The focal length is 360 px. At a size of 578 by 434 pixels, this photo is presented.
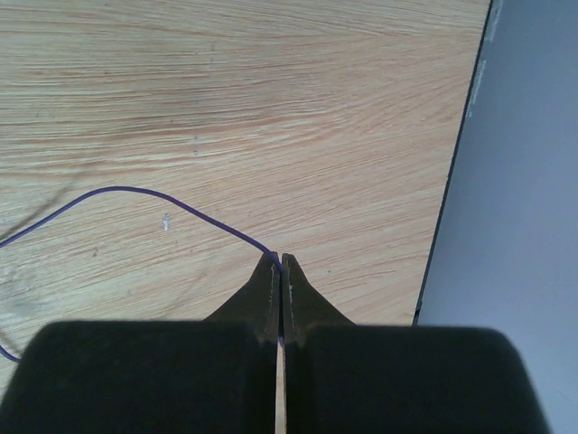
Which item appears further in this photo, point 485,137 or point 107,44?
point 485,137

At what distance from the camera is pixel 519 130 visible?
0.31 metres

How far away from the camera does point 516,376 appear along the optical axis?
31 millimetres

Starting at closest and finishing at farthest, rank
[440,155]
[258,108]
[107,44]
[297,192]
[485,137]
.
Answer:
1. [107,44]
2. [258,108]
3. [297,192]
4. [440,155]
5. [485,137]

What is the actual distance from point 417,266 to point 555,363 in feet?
0.54

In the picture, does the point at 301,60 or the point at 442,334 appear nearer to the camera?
the point at 442,334

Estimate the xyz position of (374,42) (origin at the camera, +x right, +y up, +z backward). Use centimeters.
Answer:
(4.7, 10.2, -20.3)

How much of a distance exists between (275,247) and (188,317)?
0.07 meters

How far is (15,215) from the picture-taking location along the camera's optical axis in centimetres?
14.7

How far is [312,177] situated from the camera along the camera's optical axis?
0.729ft

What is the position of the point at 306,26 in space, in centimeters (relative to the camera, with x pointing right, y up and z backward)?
(0.7, 9.7, -17.8)

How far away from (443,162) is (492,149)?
8.8cm

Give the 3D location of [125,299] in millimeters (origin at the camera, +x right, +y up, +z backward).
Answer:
(-91, -44, -191)

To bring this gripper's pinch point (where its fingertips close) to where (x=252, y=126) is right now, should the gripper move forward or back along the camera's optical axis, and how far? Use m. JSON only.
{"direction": "forward", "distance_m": 0.038}

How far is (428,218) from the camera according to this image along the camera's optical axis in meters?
0.31

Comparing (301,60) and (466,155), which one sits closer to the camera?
(301,60)

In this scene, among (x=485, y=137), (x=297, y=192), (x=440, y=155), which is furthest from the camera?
(x=485, y=137)

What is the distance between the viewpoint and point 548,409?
355 mm

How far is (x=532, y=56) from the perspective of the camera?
0.29 meters

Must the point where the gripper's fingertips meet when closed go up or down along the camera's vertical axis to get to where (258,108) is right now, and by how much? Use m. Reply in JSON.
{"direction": "up", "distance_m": 0.075}

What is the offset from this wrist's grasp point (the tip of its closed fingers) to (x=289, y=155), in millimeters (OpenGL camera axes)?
(4, 54, -58)

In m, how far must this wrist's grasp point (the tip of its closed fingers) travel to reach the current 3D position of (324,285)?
0.13

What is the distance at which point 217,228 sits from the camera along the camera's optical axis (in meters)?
0.20

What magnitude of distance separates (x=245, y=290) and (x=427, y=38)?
0.683 ft

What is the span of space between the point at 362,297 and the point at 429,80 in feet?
0.59

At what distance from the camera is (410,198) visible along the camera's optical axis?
0.938ft
